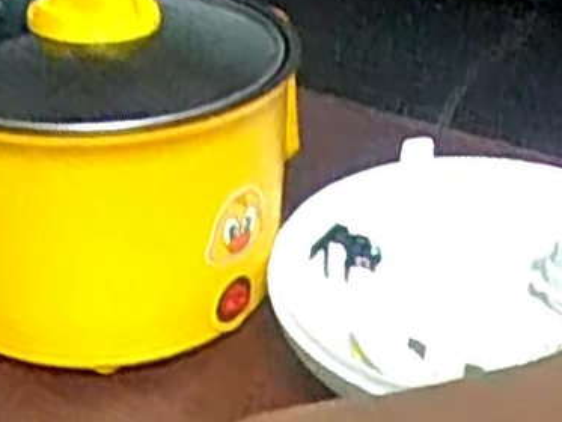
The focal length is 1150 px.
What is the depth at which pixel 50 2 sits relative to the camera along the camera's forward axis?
0.501 metres

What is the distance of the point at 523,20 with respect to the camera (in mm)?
475

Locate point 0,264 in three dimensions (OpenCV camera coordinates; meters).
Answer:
(-0.115, 0.022, 0.494)

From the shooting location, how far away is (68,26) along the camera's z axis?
49.8cm

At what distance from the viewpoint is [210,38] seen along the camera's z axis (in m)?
0.558

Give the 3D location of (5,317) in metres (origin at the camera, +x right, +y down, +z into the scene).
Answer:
(-0.116, 0.045, 0.508)

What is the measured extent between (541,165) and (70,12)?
0.258 m

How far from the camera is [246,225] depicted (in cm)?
50.8

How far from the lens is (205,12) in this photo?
0.555 m

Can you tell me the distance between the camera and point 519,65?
0.531 metres

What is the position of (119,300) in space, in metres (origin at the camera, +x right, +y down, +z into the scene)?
(-0.067, 0.037, 0.498)

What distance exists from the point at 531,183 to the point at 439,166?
51mm

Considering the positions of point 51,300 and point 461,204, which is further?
point 461,204

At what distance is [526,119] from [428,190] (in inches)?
2.59

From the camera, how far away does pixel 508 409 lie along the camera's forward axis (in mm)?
204

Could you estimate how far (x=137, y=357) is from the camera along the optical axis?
0.517 meters

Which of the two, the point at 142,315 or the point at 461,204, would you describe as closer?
the point at 142,315

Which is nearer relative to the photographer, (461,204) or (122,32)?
(122,32)

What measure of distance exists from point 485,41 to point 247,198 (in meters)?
0.136

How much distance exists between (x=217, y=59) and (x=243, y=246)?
103mm

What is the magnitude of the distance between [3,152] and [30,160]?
0.035ft
